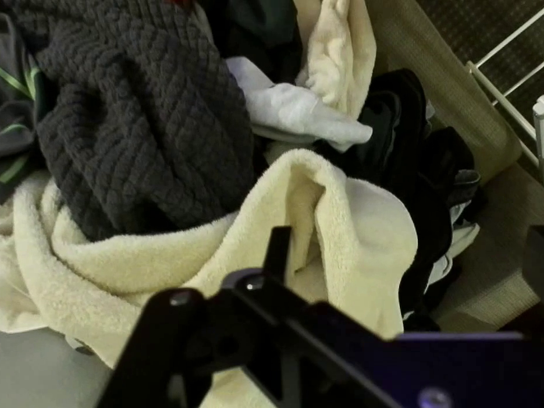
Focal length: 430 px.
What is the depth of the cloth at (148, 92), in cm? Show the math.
Actual span: about 19.8 cm
Opposite edges: (37, 125), (227, 69)
Span in pixels = sqrt((227 - 37)^2 + (125 - 69)^2) = 198 px
Depth = focal length * actual span / span in pixels = 430 * 19.8 / 198 = 43.0 cm
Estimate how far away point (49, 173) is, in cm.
43.3
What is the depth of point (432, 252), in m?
0.626
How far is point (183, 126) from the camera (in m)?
0.422
